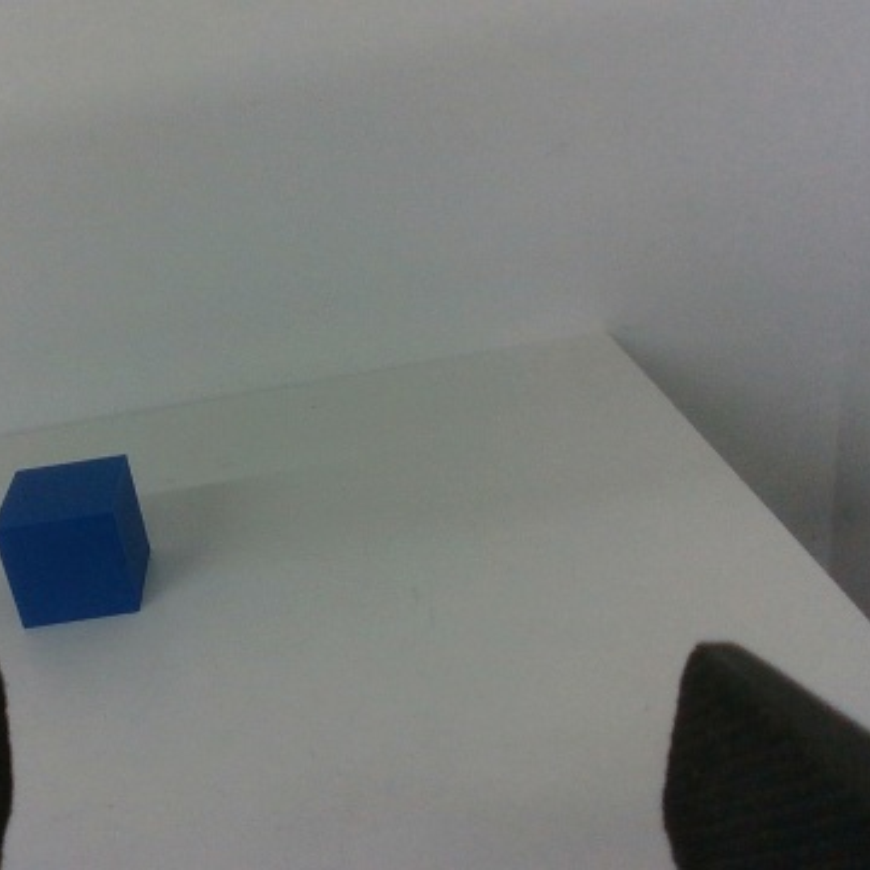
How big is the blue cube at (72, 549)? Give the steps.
True size ≈ 6.7 cm
Edge pixels: (59, 464), (83, 617)
Size in the image = √((83 - 59)² + (617 - 464)²) = 155 px
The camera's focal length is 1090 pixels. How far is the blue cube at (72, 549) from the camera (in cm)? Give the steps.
Distance from the camera = focal length · true size / size in the image = 1090 · 6.7 / 155 = 47.1 cm
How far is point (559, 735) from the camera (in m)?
0.37
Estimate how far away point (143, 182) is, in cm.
61.1
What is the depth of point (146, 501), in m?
0.56
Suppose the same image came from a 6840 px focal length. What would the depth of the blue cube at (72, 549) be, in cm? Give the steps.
Distance from the camera = focal length · true size / size in the image = 6840 · 6.7 / 155 = 295.7 cm
